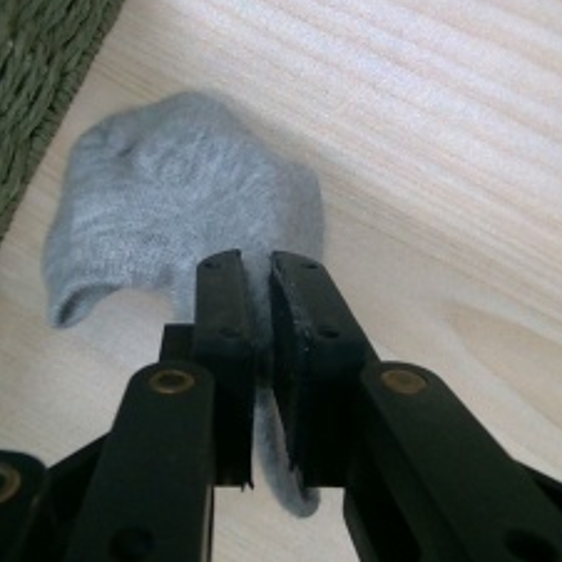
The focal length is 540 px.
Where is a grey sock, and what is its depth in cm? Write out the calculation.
Pixel: (180, 192)
Edges: (61, 206), (321, 219)
Size in the image = √((321 − 61)² + (219 − 206)²) = 260 px
Actual size ≈ 7.6 cm
Distance from the camera = focal length × actual size ÷ size in the image = 540 × 7.6 ÷ 260 = 15.8 cm
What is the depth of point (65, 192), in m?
0.161
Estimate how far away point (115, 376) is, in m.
0.175
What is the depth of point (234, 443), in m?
0.081
